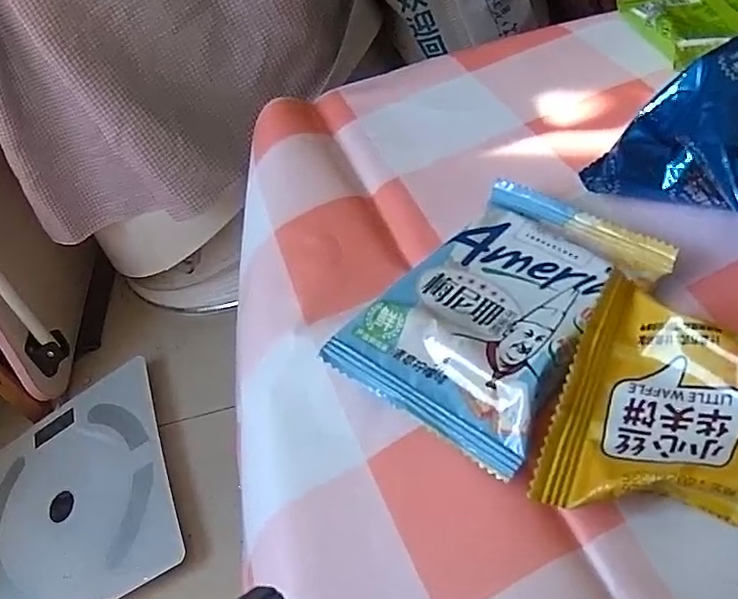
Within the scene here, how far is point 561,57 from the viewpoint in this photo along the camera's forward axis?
31.9cm

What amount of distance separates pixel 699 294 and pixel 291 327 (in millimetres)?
133

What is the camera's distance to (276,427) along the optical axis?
0.768ft

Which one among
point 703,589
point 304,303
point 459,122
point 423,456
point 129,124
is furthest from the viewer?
point 129,124

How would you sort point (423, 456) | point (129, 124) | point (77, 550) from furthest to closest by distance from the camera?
1. point (77, 550)
2. point (129, 124)
3. point (423, 456)

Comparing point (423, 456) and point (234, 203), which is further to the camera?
point (234, 203)

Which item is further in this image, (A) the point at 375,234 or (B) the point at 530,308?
(A) the point at 375,234

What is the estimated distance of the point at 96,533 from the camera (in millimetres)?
629

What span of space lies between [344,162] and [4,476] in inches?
24.34

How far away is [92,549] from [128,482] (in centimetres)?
7.1

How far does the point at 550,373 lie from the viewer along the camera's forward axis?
0.628ft

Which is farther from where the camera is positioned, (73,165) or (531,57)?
(73,165)

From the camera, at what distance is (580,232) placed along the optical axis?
8.94 inches

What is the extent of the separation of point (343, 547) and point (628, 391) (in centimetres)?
8.8

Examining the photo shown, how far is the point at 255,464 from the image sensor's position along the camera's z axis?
232 millimetres

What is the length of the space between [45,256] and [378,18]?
419 mm

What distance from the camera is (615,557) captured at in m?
0.166

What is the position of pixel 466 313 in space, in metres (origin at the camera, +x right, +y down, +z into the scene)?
(0.028, 0.004, 0.213)

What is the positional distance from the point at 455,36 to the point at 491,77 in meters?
0.418

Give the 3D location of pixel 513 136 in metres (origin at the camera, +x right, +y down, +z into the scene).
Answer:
(0.055, -0.065, 0.286)

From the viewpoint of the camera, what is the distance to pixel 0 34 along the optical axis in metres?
0.553

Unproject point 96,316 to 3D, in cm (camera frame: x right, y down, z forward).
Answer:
(-32.6, 1.1, 85.0)

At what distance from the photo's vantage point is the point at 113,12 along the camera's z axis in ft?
1.780
